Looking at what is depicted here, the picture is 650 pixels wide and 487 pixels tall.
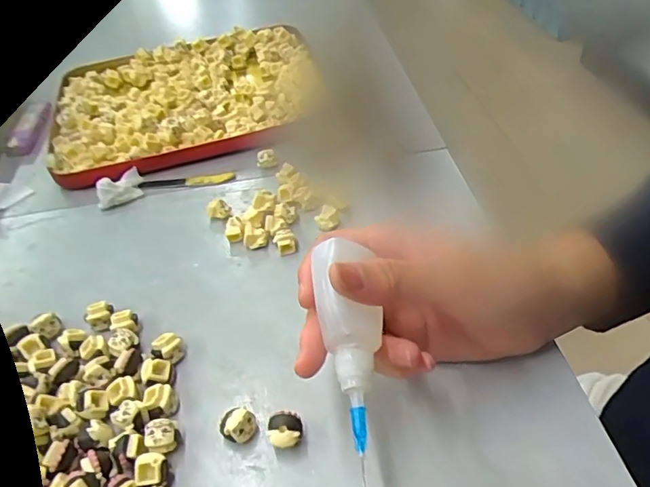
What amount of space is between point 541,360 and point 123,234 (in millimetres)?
285

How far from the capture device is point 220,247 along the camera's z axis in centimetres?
35.8

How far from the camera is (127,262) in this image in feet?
1.182

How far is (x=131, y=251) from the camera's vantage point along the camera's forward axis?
14.46 inches

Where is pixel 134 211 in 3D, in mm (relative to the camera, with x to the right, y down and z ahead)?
(-143, -24, 399)

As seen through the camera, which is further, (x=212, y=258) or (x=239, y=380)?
(x=212, y=258)

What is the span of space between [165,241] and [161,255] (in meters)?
0.014

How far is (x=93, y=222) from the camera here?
393 millimetres

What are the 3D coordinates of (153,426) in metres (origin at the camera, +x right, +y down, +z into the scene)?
(-0.082, 0.087, 0.253)

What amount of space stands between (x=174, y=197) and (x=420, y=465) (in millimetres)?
268

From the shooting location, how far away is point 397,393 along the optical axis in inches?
10.44

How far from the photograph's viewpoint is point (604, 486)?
228mm

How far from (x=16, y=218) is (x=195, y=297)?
0.585 feet

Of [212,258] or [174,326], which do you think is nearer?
[174,326]

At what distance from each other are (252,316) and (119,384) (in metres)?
0.082

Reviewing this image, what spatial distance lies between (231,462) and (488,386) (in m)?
0.133

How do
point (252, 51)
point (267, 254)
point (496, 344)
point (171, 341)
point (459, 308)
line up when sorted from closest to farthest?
point (459, 308)
point (496, 344)
point (171, 341)
point (267, 254)
point (252, 51)

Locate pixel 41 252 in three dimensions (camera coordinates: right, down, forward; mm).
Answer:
(-199, 6, 373)

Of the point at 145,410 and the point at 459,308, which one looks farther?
the point at 145,410

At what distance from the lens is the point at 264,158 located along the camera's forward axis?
1.360 ft

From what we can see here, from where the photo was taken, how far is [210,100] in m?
0.488

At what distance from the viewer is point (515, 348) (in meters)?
0.270

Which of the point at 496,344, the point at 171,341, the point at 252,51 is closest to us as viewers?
the point at 496,344
